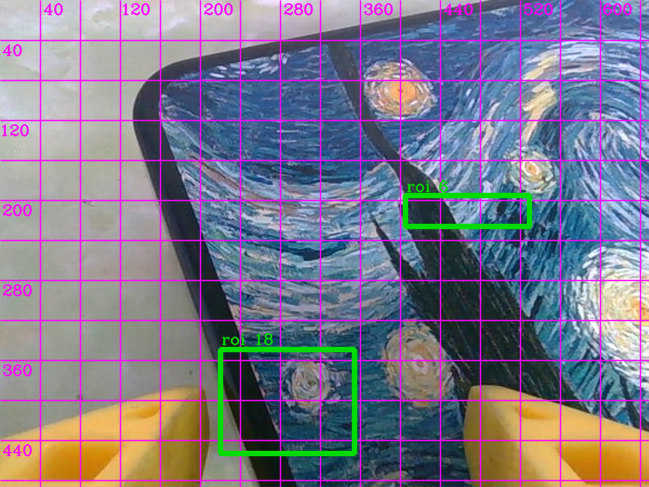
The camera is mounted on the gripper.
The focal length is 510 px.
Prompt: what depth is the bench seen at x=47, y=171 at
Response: Approximately 18.4 cm

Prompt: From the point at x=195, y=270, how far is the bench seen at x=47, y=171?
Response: Approximately 12.1 cm

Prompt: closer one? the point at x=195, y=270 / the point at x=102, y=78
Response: The point at x=195, y=270

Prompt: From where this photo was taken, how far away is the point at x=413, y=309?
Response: Approximately 10.1 cm

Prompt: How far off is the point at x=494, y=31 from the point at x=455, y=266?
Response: Approximately 6.8 cm

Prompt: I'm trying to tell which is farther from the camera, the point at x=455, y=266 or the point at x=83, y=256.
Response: The point at x=83, y=256

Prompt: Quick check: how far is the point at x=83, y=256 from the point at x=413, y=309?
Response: Approximately 12.6 cm

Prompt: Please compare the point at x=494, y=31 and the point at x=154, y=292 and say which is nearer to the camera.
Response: The point at x=494, y=31

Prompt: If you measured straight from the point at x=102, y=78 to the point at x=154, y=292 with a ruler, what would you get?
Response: Approximately 9.2 cm

